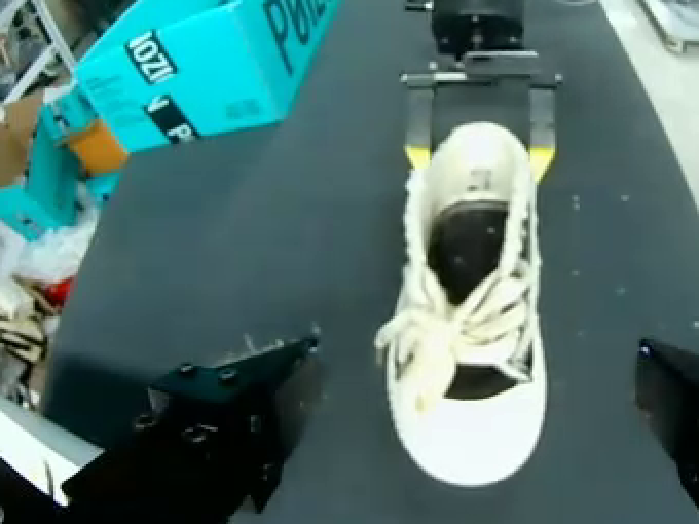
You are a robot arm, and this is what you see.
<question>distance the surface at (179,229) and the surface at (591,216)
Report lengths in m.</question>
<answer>The Euclidean distance from the surface at (179,229) to the surface at (591,216) measures 0.395 m.</answer>
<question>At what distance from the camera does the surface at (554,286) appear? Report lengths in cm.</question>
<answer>Looking through the camera, the surface at (554,286) is about 29.2 cm away.</answer>
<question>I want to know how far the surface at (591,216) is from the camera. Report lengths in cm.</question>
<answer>The surface at (591,216) is at a depth of 30.9 cm.</answer>
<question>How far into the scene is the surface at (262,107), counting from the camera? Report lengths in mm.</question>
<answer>The surface at (262,107) appears at a camera distance of 465 mm.</answer>
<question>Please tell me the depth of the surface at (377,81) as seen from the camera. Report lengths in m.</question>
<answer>The camera sees the surface at (377,81) at a depth of 0.473 m.</answer>
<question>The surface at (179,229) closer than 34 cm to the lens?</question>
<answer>no</answer>
